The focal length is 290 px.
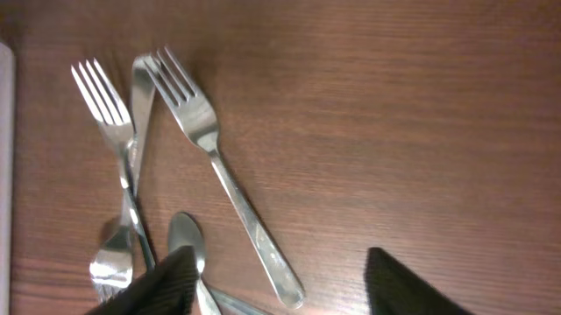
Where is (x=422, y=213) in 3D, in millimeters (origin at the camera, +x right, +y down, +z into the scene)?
(100, 40, 196)

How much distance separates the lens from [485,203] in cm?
19.3

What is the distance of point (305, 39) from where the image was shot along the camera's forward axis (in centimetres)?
19.5

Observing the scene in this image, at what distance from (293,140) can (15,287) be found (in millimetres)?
234

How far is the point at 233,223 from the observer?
20.1 cm

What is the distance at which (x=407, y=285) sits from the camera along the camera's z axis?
6.6 centimetres

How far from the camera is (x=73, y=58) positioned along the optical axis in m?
0.203

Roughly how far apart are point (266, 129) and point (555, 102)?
19.5 cm

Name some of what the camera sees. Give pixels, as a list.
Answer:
- spoon (187, 241)

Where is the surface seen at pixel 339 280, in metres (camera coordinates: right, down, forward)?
(0.043, 0.088, 0.200)

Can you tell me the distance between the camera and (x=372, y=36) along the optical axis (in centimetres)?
19.4

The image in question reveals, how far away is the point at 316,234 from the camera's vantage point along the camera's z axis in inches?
7.84

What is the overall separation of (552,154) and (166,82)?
0.883 feet

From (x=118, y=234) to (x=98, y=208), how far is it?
0.024 m

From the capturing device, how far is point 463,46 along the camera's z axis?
191 millimetres
